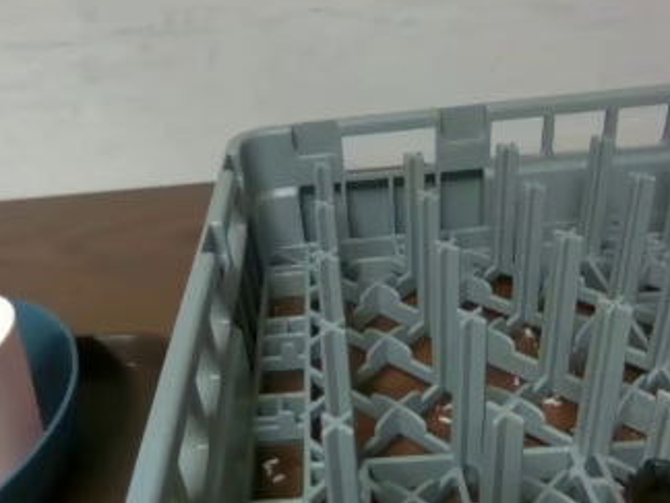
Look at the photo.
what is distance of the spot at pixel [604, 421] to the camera about 11.2 in
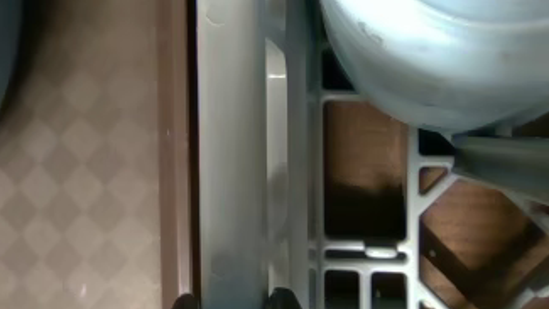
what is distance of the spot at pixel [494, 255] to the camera about 6.8 in
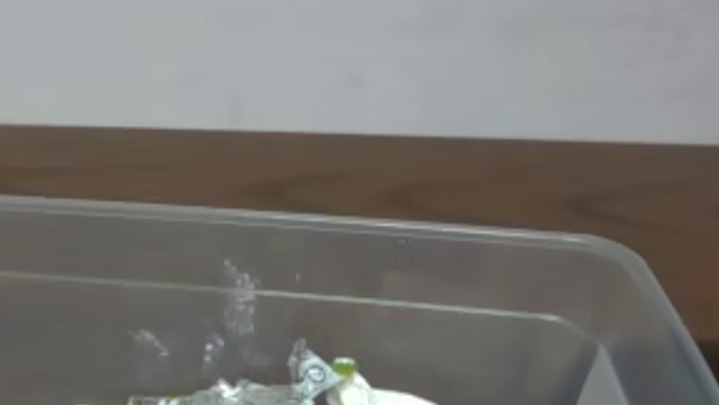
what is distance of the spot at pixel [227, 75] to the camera about 24.0 in
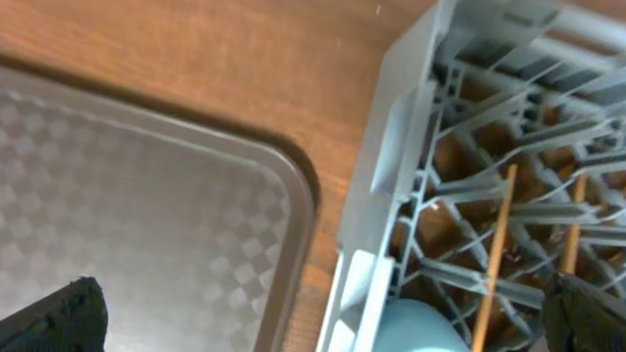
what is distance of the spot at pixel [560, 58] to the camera about 11.3 in
